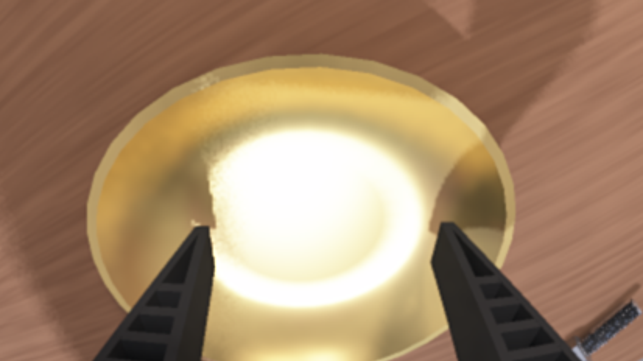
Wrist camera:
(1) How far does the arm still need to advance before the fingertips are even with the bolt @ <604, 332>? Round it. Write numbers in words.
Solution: One centimetre
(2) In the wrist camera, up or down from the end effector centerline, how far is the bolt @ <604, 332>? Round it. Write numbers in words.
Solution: Eight centimetres down
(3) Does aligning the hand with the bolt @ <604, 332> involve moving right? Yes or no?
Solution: Yes
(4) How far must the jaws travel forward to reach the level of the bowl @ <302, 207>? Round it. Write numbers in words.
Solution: One centimetre
